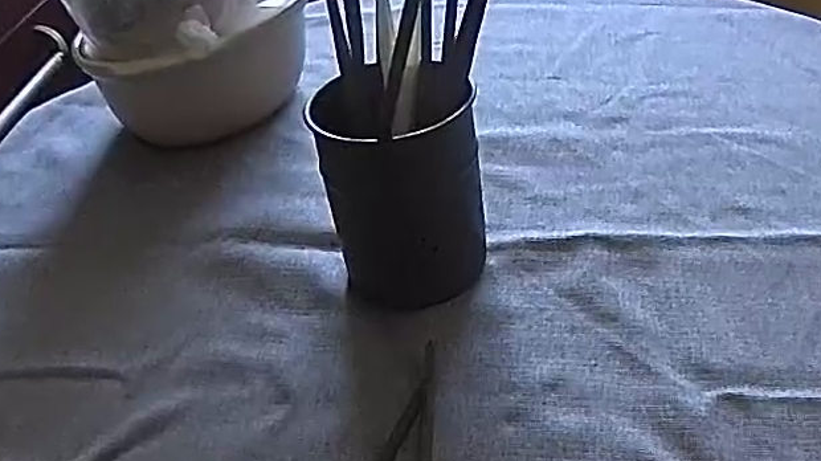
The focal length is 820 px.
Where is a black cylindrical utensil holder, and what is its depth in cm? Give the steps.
Pixel: (407, 200)
Endpoints: (329, 198), (479, 185)
Span in pixels = sqrt((479 - 329)**2 + (198 - 185)**2) = 151 px
Physical span ~ 7.2 cm
Distance from the camera = focal length * physical span / span in pixels = 820 * 7.2 / 151 = 39.1 cm
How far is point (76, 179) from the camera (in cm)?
55.6
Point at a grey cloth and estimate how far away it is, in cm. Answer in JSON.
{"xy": [781, 284], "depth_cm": 39.5}
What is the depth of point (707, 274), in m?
0.407
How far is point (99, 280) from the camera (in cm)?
46.4
